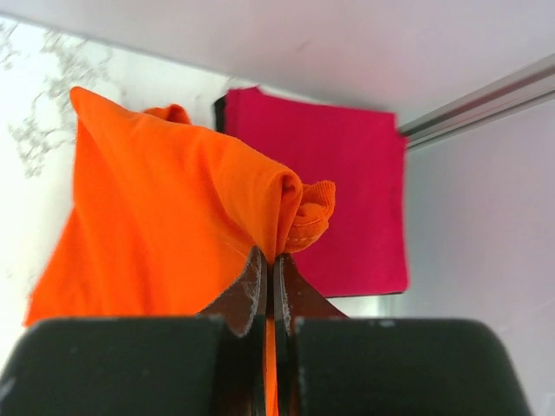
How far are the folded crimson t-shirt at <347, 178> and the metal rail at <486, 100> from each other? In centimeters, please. I'd say 17.3 cm.
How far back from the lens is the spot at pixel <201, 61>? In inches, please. The camera is 13.7 in from the spot at pixel <201, 61>.
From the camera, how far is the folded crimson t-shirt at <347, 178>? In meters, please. I'd say 0.381 m.
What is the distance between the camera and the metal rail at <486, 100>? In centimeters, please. About 36.7 cm.
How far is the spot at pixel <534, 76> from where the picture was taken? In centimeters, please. 32.4 cm, roughly.
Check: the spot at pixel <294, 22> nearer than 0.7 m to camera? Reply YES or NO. YES
